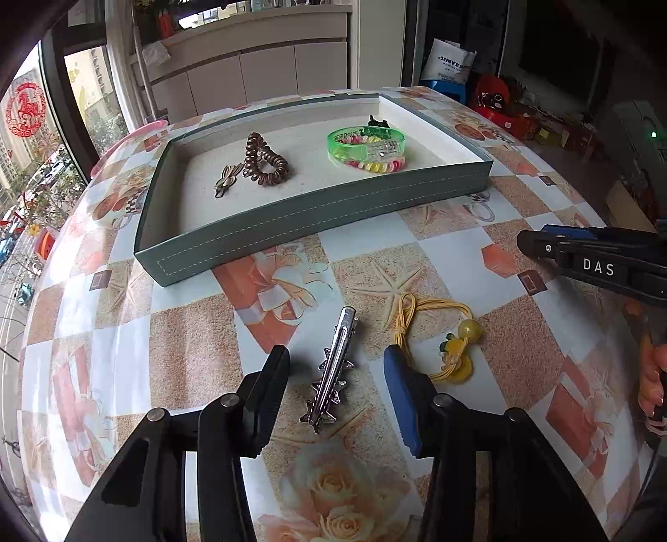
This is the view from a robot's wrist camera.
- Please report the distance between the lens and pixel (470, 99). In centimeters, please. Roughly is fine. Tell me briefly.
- 129 cm from the camera.
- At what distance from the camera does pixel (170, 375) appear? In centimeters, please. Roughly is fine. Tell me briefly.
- Close to 12 cm.
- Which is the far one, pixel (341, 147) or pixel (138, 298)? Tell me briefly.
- Probably pixel (341, 147).
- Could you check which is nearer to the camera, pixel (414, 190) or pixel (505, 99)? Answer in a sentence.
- Pixel (414, 190) is nearer the lens.
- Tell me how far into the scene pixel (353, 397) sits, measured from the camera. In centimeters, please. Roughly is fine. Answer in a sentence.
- I'd say 12 cm.
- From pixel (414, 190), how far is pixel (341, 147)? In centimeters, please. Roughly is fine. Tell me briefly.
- About 8 cm apart.
